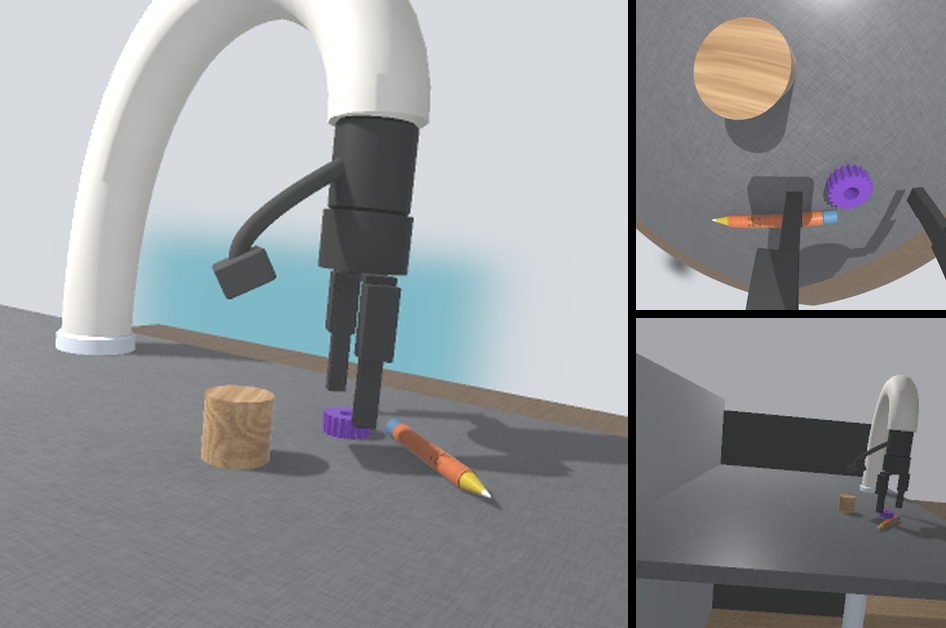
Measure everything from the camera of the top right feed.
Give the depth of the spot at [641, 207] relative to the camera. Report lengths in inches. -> About 8.2 in.
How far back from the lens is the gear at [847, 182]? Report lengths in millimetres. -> It's 120 mm away.
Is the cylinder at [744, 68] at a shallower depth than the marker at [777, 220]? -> yes
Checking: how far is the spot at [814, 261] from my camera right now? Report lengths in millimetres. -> Estimated at 218 mm.
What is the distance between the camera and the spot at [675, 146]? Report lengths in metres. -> 0.136 m or so.
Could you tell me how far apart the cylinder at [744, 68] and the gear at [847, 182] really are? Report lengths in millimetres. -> 105 mm or so.
